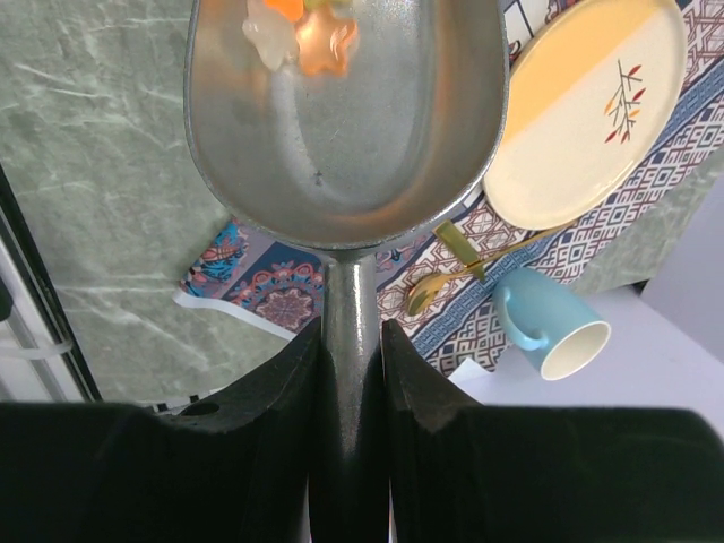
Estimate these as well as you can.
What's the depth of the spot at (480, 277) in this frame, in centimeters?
I'd say 46.9 centimeters.
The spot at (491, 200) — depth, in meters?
About 0.389 meters.
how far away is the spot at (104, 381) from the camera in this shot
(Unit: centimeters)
36.0 centimeters from the camera.
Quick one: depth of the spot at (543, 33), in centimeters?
Somewhere near 31.6 centimeters.
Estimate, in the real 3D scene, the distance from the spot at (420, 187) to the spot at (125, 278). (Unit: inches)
Estimated: 10.4 inches.
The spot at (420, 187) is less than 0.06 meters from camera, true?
No.
